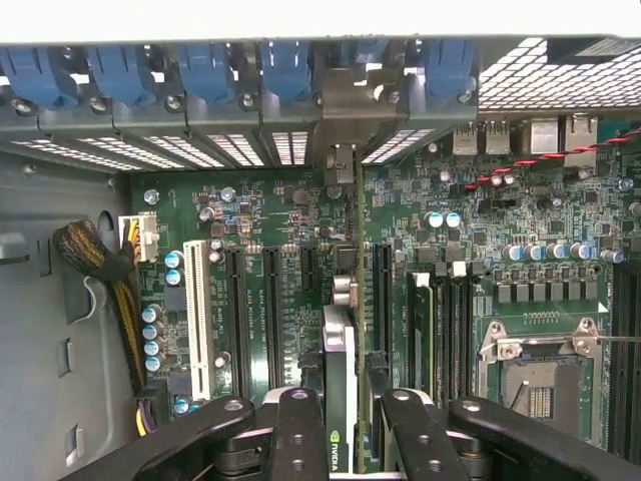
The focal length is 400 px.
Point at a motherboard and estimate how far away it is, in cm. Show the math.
Position in the image: (488, 301)
Edges: (140, 293), (616, 298)
Size in the image = sqrt((616 - 140)^2 + (298 - 293)^2) = 476 px
Real size: about 27.8 cm
Distance = focal length * real size / size in the image = 400 * 27.8 / 476 = 23.4 cm
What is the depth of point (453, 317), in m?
0.227
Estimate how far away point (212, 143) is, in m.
0.139
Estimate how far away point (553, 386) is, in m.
0.234
